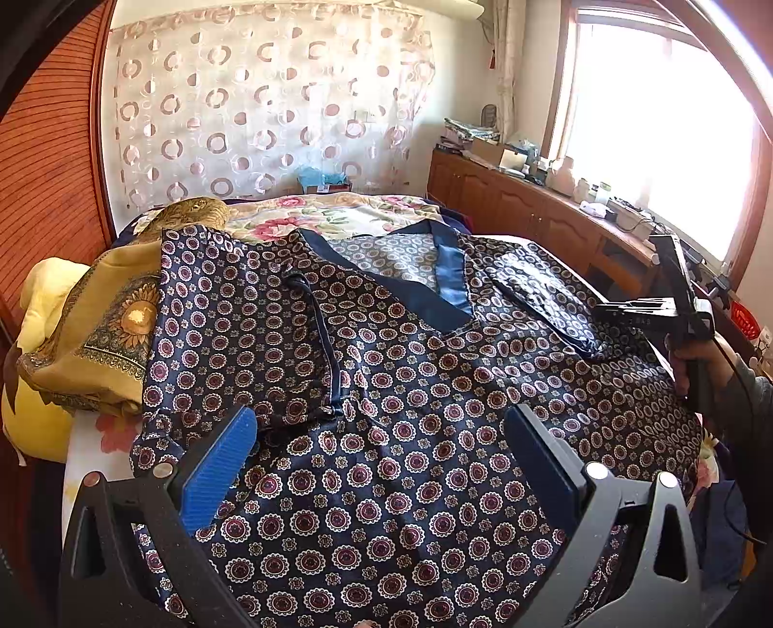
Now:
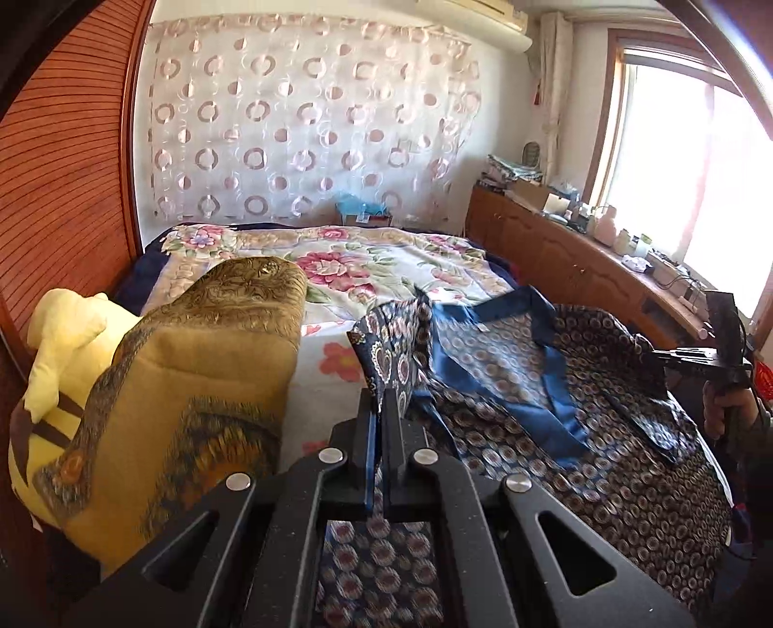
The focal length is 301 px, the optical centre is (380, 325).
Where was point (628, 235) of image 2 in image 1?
[587, 184]
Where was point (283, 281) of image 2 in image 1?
[207, 210]
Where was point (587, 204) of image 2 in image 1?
[546, 158]
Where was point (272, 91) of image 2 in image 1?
[229, 78]
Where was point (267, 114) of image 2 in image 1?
[226, 100]
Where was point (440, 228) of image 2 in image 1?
[401, 192]
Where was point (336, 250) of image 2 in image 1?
[292, 215]
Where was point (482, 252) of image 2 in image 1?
[436, 207]
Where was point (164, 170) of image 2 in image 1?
[133, 164]
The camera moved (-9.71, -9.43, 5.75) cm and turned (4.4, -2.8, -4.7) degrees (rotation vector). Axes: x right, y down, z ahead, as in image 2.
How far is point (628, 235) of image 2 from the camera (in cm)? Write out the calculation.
In image 1: (587, 184)
Lens distortion: too large to triangulate
Depth by eye ~ 114.5 cm
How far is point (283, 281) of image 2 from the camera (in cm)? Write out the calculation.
In image 1: (207, 210)
Lens distortion: too large to triangulate
Depth by eye ~ 27.7 cm
